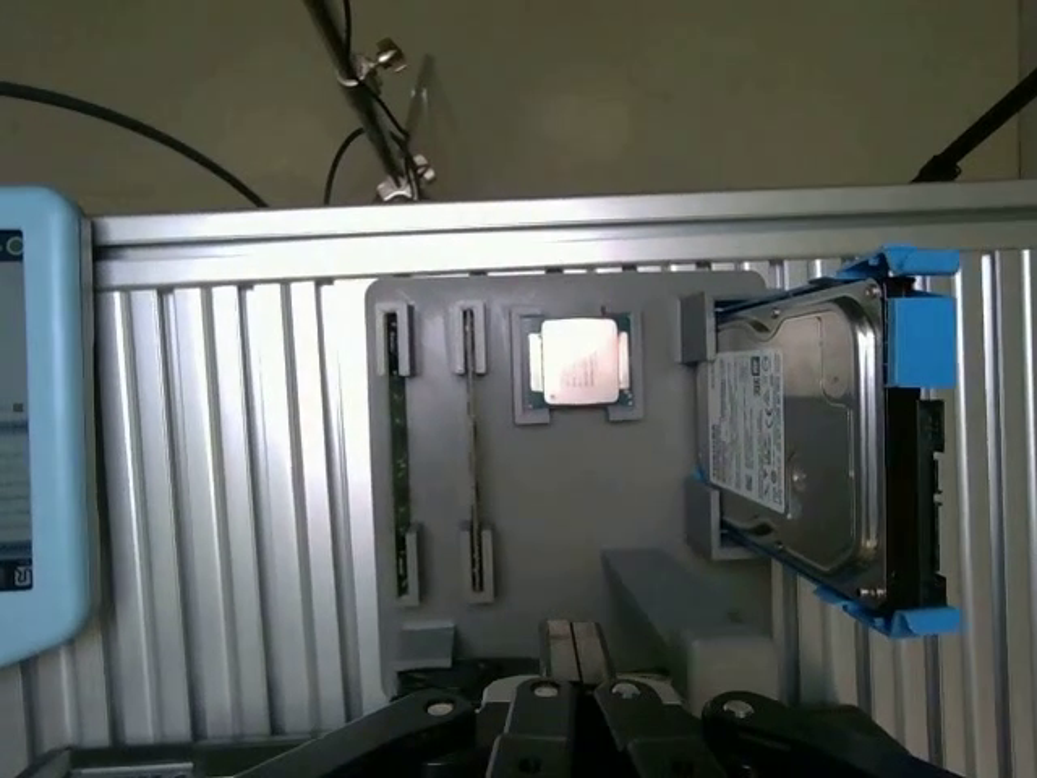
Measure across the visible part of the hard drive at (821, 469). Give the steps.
Real span ≈ 10.2 cm
Endpoints: (813, 286), (827, 587)
Apparent span = √((827 - 813)² + (587 - 286)²) = 301 px
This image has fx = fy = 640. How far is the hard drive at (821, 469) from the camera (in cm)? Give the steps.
Depth = focal length × real span / apparent span = 640 × 10.2 / 301 = 21.7 cm
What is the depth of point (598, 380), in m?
0.317
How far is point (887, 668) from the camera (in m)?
0.350
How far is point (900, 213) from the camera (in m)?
0.346
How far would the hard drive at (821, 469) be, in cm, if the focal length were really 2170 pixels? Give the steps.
Depth = focal length × real span / apparent span = 2170 × 10.2 / 301 = 73.5 cm
